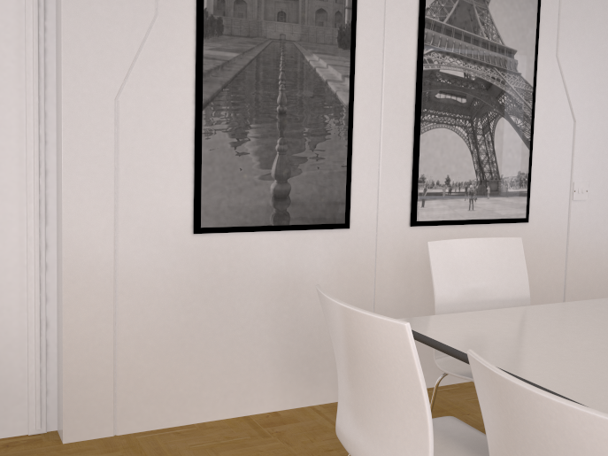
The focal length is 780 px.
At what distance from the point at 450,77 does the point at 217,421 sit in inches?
80.7

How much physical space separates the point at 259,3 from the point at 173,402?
72.0 inches

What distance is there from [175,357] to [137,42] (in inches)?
54.4

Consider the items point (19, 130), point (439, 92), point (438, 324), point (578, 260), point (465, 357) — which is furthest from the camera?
point (578, 260)

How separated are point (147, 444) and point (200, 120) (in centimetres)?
141

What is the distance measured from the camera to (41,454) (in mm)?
3307

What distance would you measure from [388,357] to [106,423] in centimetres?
200

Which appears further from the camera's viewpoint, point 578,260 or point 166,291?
point 578,260

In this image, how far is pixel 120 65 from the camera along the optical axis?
3.32 metres

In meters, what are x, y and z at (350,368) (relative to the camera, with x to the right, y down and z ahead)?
(0.13, 0.38, 2.10)

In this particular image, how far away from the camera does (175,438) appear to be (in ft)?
11.4

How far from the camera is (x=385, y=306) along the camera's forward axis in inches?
158

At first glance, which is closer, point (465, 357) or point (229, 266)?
point (465, 357)

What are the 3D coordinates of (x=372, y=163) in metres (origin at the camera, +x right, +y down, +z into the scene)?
(0.34, -0.32, 3.88)

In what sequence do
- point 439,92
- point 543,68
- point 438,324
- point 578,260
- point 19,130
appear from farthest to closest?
point 578,260 > point 543,68 > point 439,92 > point 19,130 > point 438,324

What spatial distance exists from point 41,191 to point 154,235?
498 millimetres

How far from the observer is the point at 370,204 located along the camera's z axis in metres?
3.90

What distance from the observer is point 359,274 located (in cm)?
392

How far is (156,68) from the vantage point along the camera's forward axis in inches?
133

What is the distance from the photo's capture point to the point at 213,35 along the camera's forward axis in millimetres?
3445

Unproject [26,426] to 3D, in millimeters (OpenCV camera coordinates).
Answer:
(-1197, 856, 3507)

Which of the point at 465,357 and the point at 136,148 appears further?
the point at 136,148

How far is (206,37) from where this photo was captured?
11.3 ft
